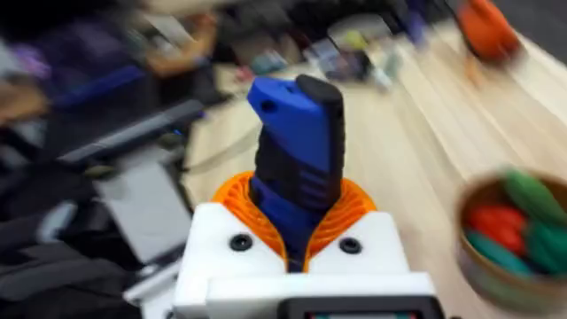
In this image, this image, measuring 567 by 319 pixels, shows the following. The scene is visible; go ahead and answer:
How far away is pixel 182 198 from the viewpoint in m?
0.320

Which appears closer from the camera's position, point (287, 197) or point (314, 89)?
point (314, 89)

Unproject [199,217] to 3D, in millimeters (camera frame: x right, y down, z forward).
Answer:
(-37, 27, 138)

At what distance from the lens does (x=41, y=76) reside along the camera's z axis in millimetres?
1000

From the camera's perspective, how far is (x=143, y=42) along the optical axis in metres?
1.479

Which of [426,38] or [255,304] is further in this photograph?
[426,38]

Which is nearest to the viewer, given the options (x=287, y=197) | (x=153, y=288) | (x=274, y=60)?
(x=287, y=197)

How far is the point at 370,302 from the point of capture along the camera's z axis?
0.328 feet

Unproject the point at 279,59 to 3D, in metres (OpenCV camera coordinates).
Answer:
(-0.025, -0.293, 1.003)

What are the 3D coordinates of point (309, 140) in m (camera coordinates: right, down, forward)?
(0.009, -0.006, 0.139)

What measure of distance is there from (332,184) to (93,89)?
110.5 centimetres

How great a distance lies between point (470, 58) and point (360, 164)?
0.363 metres

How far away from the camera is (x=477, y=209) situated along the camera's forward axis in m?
0.396

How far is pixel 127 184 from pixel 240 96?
0.573 m

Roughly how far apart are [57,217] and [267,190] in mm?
350

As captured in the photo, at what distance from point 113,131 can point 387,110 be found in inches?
20.42

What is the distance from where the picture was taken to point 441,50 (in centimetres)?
75.1

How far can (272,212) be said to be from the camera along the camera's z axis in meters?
0.164

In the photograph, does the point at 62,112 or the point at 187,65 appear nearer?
the point at 62,112

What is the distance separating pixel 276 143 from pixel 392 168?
443mm

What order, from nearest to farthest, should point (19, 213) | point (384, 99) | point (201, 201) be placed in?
point (201, 201), point (384, 99), point (19, 213)

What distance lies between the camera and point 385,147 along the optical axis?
1.918 feet

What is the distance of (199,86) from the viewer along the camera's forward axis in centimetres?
160.5
